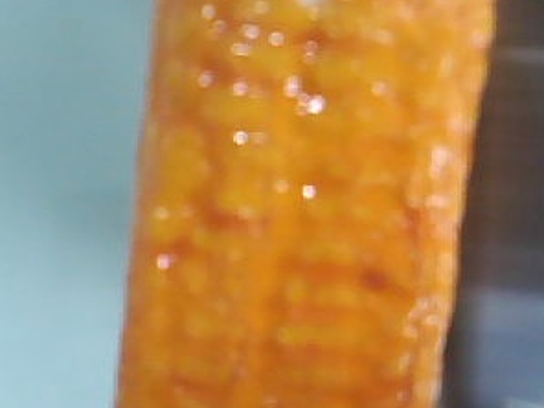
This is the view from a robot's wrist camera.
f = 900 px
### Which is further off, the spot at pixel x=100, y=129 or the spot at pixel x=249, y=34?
the spot at pixel x=100, y=129

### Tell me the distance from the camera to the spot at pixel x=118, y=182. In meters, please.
~0.195 metres

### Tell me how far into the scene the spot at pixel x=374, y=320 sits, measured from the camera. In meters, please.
~0.091 metres

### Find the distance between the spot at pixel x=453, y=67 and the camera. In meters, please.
~0.094 metres

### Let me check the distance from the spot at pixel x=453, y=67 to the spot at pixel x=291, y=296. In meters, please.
~0.028 metres

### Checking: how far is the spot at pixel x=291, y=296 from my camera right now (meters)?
~0.090 metres

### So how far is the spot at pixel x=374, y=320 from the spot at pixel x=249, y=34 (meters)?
~0.031 metres

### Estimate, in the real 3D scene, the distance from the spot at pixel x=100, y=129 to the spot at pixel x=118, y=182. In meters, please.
~0.012 metres

